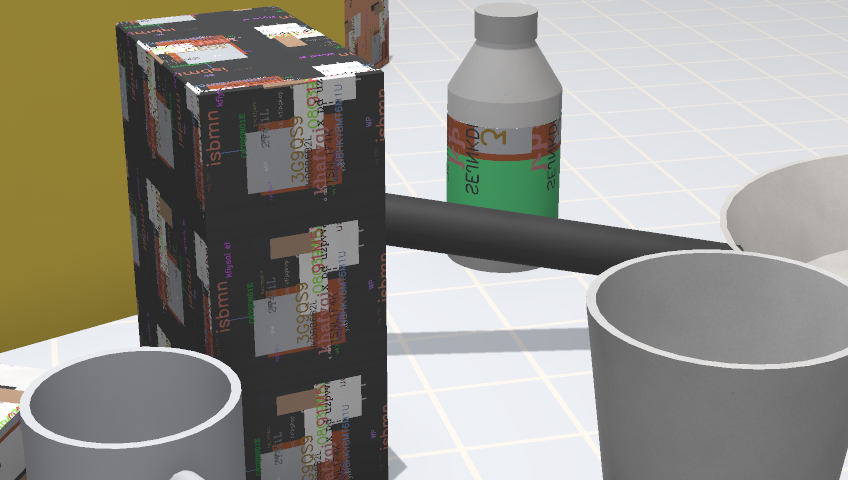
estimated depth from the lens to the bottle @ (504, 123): 72.2 cm.
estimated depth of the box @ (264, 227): 50.9 cm.
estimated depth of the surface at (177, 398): 49.3 cm.
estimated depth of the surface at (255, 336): 52.2 cm.
